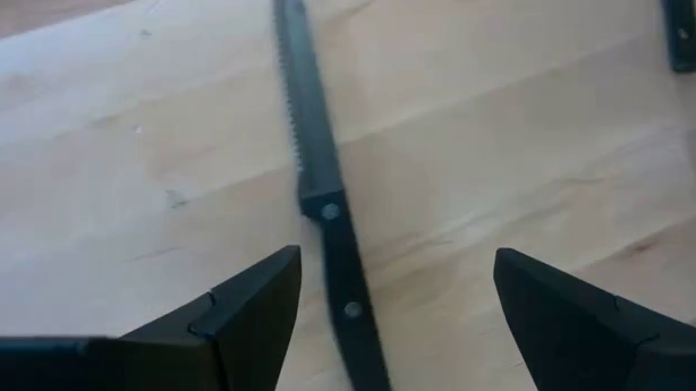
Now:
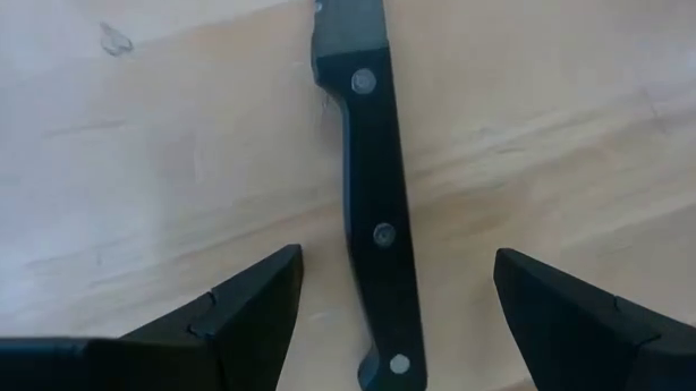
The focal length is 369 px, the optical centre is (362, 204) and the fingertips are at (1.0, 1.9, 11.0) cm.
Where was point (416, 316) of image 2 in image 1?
[383, 375]
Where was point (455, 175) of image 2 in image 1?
[401, 264]
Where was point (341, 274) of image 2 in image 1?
[326, 342]
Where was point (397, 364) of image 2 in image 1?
out of view
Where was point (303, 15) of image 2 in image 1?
[291, 174]
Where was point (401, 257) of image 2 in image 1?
[366, 327]
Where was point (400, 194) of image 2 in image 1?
[360, 282]
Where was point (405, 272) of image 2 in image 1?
[370, 338]
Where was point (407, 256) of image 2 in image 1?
[371, 325]
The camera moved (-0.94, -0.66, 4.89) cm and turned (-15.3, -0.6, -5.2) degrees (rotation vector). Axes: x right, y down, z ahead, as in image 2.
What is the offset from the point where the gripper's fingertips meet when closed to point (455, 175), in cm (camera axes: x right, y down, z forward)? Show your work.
Same point in image 1: (401, 264)
Lens distortion: small
With the camera's turn undone = (401, 264) rotated by (15.3, 0.6, 5.2) degrees = (403, 168)
Parallax in x = 403 − 455 = -52 px
Pixels from centre = 403 − 362 = 41 px
Depth = (focal length × move right − pixels from centre × move ahead) / parallax = (369 × (-0.94) − 41 × 4.89) / (-52) = (-346.86 − 200.49) / (-52) = -547.35 / (-52) = 10.5 cm
Right of the camera = (x − centre x) × depth / focal length = (455 − 362) × 10.5 / 369 = 2.6 cm
Down from the camera = (y − centre y) × depth / focal length = (175 − 204) × 10.5 / 369 = -0.8 cm
Offset = (right, down, depth) − fingertips = (2.6, -0.8, 10.5) − (1.0, 1.9, 11.0) = (1.6, -2.7, -0.5) cm
Would the fingertips close on that exact spot? no
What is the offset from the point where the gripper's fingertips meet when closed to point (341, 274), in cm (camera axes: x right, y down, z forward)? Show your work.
Same point in image 1: (326, 342)
Lens distortion: small
With the camera's turn undone = (326, 342) rotated by (15.3, 0.6, 5.2) degrees = (325, 234)
Parallax in y = 234 − 274 = -40 px
Pixels from centre = 234 − 204 = 30 px
Depth = (focal length × move down − pixels from centre × move ahead) / parallax = (369 × (-0.66) − 30 × 4.89) / (-40) = (-243.54 − 146.7) / (-40) = -390.24 / (-40) = 9.8 cm
Right of the camera = (x − centre x) × depth / focal length = (341 − 362) × 9.8 / 369 = -0.6 cm
Down from the camera = (y − centre y) × depth / focal length = (274 − 204) × 9.8 / 369 = 1.9 cm
Offset = (right, down, depth) − fingertips = (-0.6, 1.9, 9.8) − (1.0, 1.9, 11.0) = (-1.6, 0.0, -1.2) cm
Would the fingertips close on that exact spot? yes
